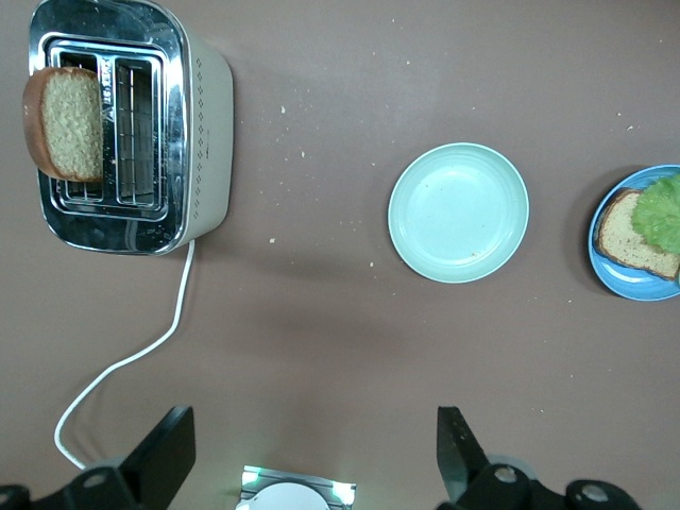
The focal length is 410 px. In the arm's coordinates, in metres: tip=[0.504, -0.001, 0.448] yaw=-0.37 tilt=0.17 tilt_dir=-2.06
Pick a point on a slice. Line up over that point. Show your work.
Slice: at (62, 103)
Where the gripper would land: (342, 224)
Offset right in the image: about -0.250 m
Offset up in the image: about 0.150 m
Image right, in the arm's axes = (cos(yaw), sin(yaw)) = (cos(-0.37), sin(-0.37)) = (0.932, -0.362)
Image up, in the arm's axes = (-sin(yaw), cos(yaw)) = (0.362, 0.932)
Move = offset right * image right + offset up * image up = -0.250 * (0.932, -0.362) + 0.150 * (0.362, 0.932) = (-0.179, 0.230) m
New position = tip + move = (0.504, -0.001) + (-0.179, 0.230) = (0.325, 0.229) m
Distance to move = sqrt((-0.179)^2 + 0.230^2) = 0.291 m
Lined up before moving (within 0.02 m)? 0.291 >= 0.02, so no
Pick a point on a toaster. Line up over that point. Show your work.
Toaster: at (166, 85)
Where the gripper would land: (342, 224)
Offset right in the image: about -0.163 m
Offset up in the image: about 0.168 m
Image right, in the arm's axes = (cos(yaw), sin(yaw)) = (cos(-0.37), sin(-0.37)) = (0.932, -0.362)
Image up, in the arm's axes = (-sin(yaw), cos(yaw)) = (0.362, 0.932)
Move = offset right * image right + offset up * image up = -0.163 * (0.932, -0.362) + 0.168 * (0.362, 0.932) = (-0.091, 0.216) m
New position = tip + move = (0.504, -0.001) + (-0.091, 0.216) = (0.413, 0.215) m
Distance to move = sqrt((-0.091)^2 + 0.216^2) = 0.234 m
Lined up before moving (within 0.02 m)? 0.234 >= 0.02, so no
